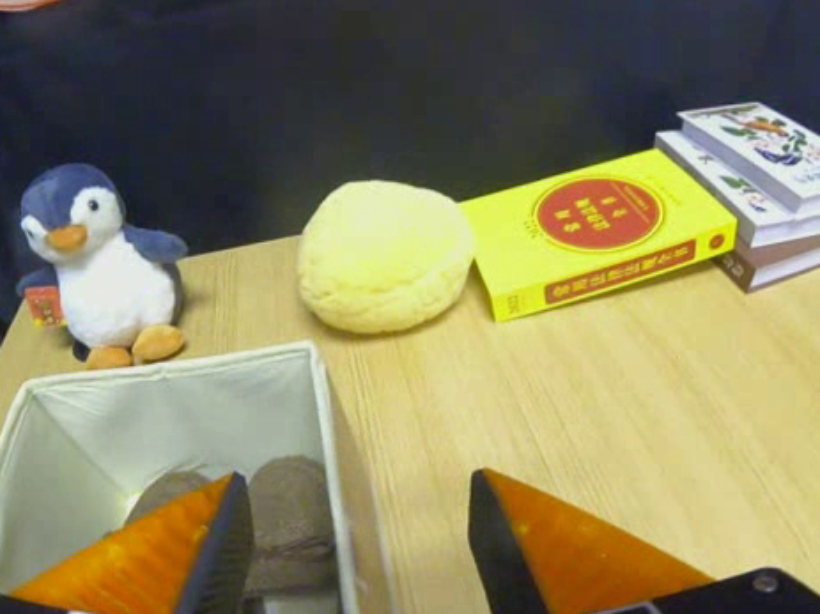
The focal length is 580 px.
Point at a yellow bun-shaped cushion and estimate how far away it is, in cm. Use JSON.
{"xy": [385, 255], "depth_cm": 47.6}
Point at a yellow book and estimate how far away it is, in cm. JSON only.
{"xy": [620, 220], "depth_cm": 53.8}
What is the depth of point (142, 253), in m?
0.518
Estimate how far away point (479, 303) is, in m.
0.555
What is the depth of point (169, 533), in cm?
11.2
